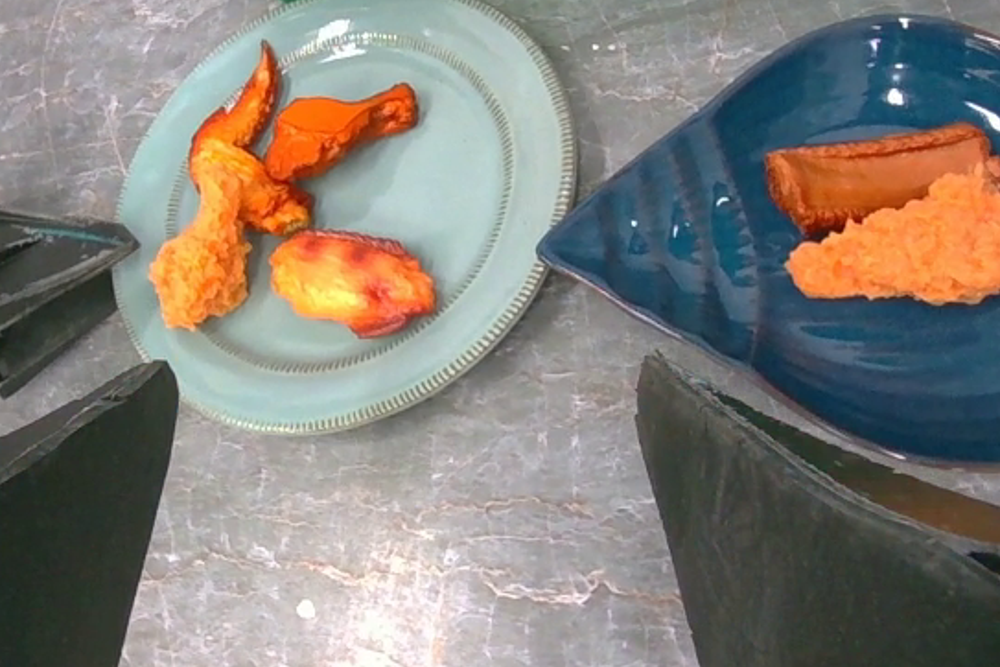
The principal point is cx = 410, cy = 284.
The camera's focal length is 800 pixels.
Report the vector from the camera to the food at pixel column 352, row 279 as three numbers in m, with axes x right, y up, z backward.

(-0.023, 0.002, -0.320)

